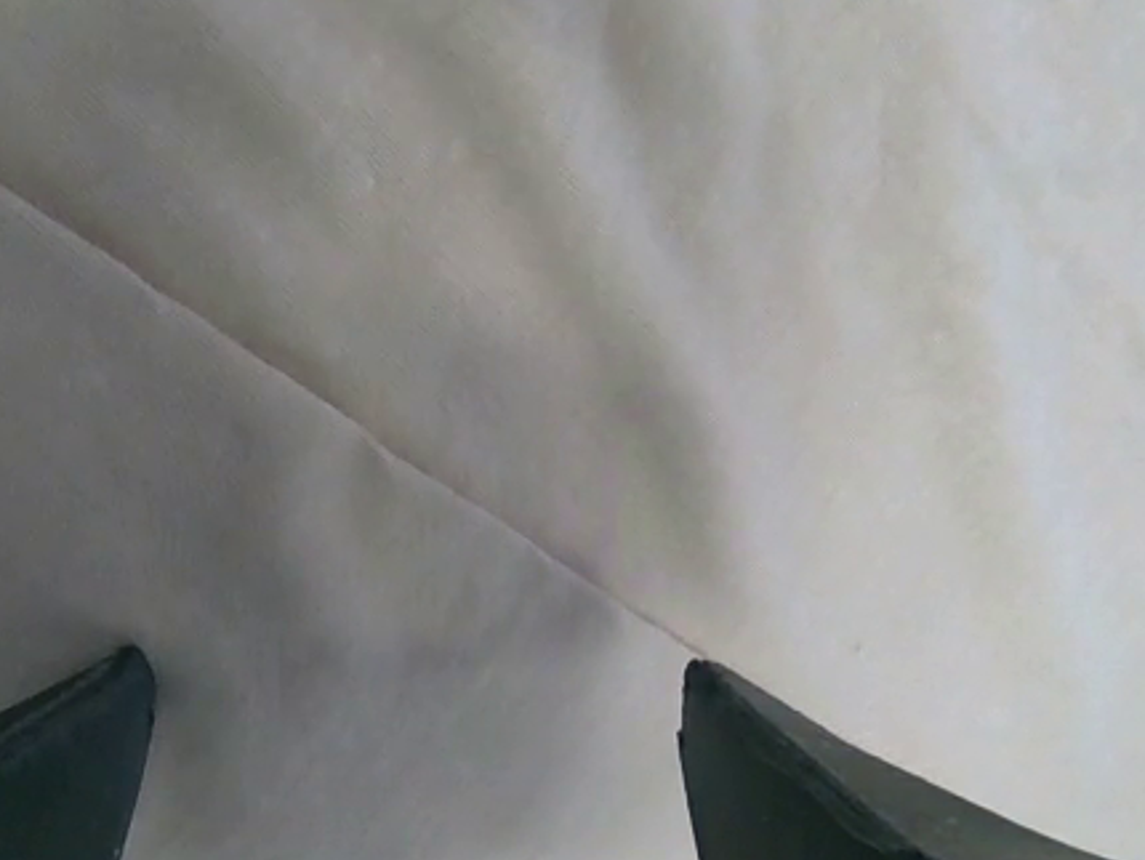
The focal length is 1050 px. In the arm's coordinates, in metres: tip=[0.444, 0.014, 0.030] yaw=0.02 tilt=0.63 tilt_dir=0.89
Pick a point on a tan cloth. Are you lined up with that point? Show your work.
Tan cloth: at (448, 323)
Going straight down, the gripper lands at: (362, 627)
Offset right in the image ≈ 0.014 m
Offset up in the image ≈ 0.047 m
Image right, in the arm's axes = (cos(yaw), sin(yaw)) = (cos(0.02), sin(0.02)) = (1.000, 0.020)
Image up, in the arm's axes = (-sin(yaw), cos(yaw)) = (-0.020, 1.000)
Move = offset right * image right + offset up * image up = 0.014 * (1.000, 0.020) + 0.047 * (-0.020, 1.000) = (0.013, 0.047) m
Goal = tip + move = (0.444, 0.014) + (0.013, 0.047) = (0.457, 0.061) m
Length of the move = sqrt(0.013^2 + 0.047^2) = 0.049 m
Lined up (within 0.02 m)? 0.049 >= 0.02, so no
